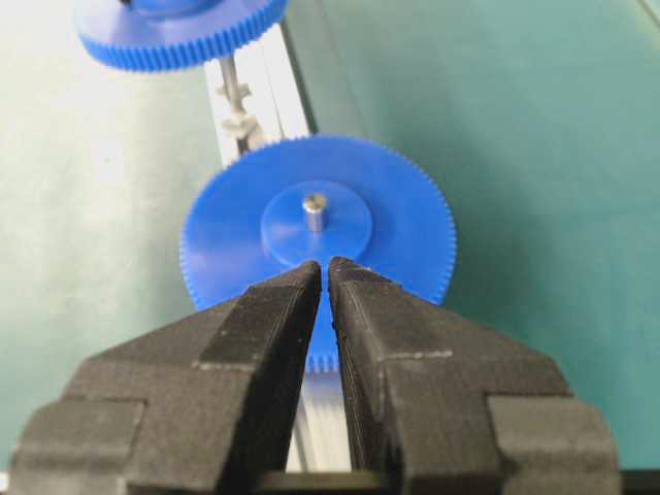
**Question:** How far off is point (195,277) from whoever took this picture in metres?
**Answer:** 0.35

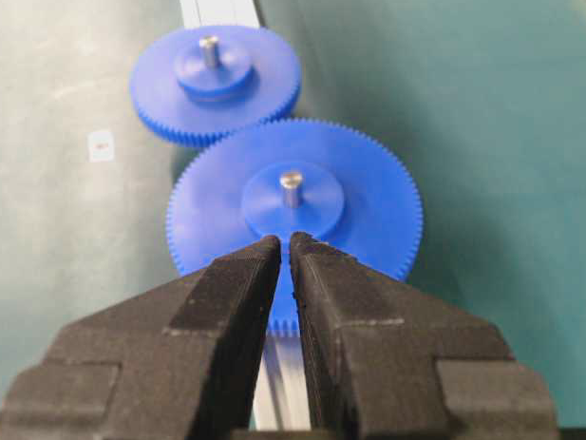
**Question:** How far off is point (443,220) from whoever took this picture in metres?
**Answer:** 0.41

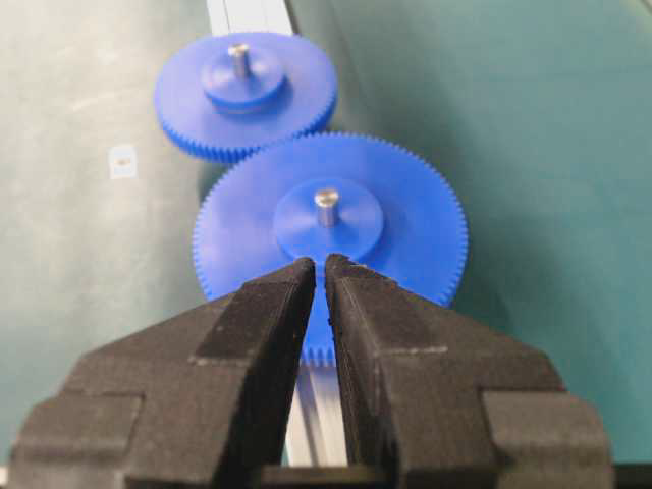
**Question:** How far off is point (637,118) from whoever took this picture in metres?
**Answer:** 0.47

